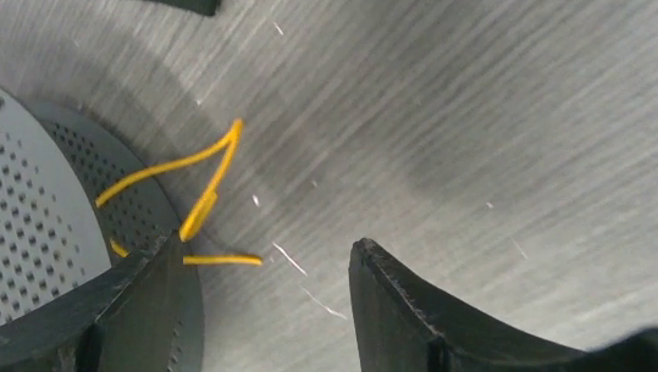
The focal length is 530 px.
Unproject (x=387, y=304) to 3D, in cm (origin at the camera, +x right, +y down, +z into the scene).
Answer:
(1.1, 2.3, 10.4)

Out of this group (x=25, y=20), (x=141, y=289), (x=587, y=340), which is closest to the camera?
(x=141, y=289)

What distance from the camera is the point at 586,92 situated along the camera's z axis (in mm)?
138

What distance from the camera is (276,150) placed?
18.2 cm

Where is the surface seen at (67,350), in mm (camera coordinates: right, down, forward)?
(-36, 23, 69)

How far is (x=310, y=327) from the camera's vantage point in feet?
0.671

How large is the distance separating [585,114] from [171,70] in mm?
133

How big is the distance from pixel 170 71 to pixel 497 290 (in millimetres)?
134

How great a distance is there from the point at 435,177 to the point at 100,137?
0.454 ft

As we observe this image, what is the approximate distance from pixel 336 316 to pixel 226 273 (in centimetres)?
4.9

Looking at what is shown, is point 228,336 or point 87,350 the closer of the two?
point 87,350

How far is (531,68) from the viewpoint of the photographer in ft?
0.461

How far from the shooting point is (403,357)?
0.094 m

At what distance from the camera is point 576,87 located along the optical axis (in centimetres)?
13.8

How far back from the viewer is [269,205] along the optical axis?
192 millimetres

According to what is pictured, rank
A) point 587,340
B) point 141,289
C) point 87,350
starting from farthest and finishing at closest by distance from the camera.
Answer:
point 587,340 > point 141,289 > point 87,350

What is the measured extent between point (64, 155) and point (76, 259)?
3.0 centimetres

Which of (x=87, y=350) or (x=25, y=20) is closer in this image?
(x=87, y=350)

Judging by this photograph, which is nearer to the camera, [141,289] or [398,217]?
[141,289]

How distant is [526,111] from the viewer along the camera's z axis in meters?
0.145

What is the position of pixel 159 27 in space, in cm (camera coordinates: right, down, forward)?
(-6.1, -5.7, 18.4)

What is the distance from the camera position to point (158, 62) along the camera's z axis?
190mm
